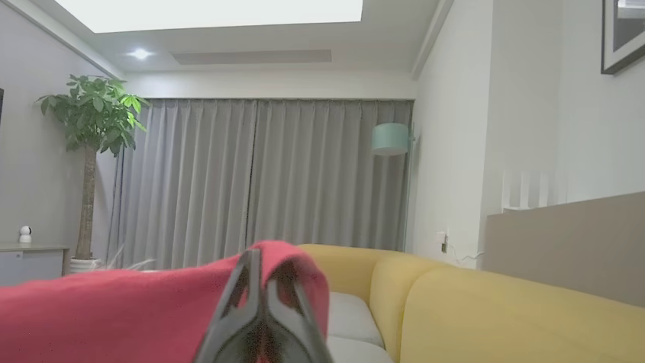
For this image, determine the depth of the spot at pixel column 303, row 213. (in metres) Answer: About 3.71 metres.
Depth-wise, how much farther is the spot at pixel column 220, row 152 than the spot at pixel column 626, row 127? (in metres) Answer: About 2.53 metres.
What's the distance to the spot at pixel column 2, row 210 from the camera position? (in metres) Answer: About 2.38 metres.
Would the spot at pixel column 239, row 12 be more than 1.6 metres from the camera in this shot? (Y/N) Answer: Y.
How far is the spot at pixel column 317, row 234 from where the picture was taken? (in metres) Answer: About 3.65 metres.
